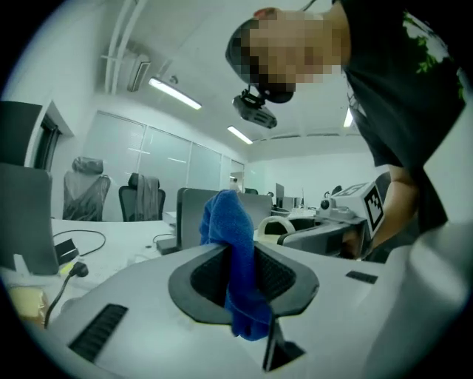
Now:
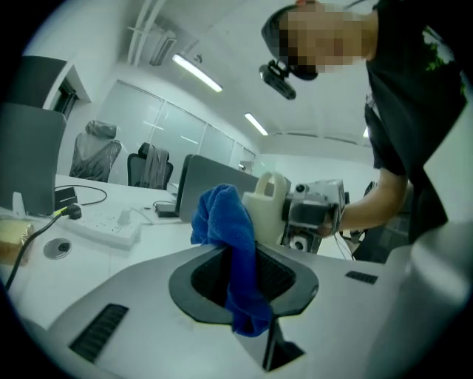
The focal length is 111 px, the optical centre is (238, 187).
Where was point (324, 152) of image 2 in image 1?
[310, 150]
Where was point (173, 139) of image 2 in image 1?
[161, 163]
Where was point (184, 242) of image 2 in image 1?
hidden
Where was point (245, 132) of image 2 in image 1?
[231, 145]
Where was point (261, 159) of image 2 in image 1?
[251, 168]
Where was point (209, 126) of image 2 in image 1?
[194, 145]
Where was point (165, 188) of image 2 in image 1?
[160, 217]
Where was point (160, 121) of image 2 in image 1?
[146, 146]
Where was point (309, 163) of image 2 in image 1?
[297, 163]
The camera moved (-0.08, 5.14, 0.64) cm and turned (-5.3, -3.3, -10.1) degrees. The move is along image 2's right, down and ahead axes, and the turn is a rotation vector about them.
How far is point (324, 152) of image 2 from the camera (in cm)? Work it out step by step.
Match in image 1: (310, 150)
Lens distortion: too large to triangulate
Depth by eye ≈ 313.2 cm
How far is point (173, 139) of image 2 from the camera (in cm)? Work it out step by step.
Match in image 1: (161, 163)
Lens distortion: too large to triangulate
Depth by eye ≈ 209.2 cm
